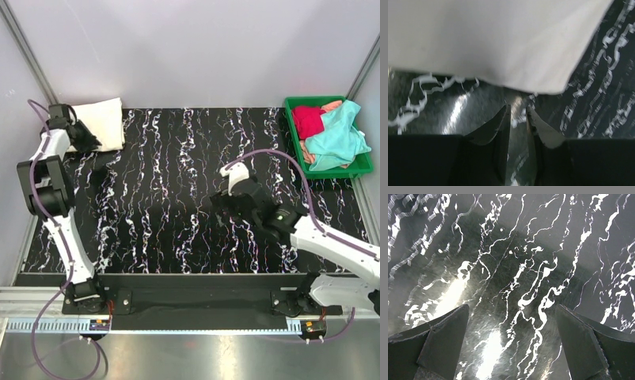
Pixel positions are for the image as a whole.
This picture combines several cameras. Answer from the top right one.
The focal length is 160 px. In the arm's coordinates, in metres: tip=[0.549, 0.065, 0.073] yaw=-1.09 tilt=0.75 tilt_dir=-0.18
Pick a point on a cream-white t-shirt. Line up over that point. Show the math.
Cream-white t-shirt: at (503, 33)
Where the gripper would land: (495, 92)
Gap right in the picture ≈ 0.006 m
Gap up in the picture ≈ 0.067 m
Picture right, in the arm's axes = (cos(yaw), sin(yaw)) = (cos(-1.09), sin(-1.09)) = (0.462, -0.887)
Picture up, in the arm's axes = (-sin(yaw), cos(yaw)) = (0.887, 0.462)
Move = gap right * picture right + gap up * picture up = 0.006 * (0.462, -0.887) + 0.067 * (0.887, 0.462) = (0.062, 0.026) m
New position = tip + move = (0.549, 0.065) + (0.062, 0.026) = (0.611, 0.091) m
Length of the move = sqrt(0.062^2 + 0.026^2) = 0.067 m
Lined up to begin with (within 0.02 m)? 0.067 >= 0.02, so no
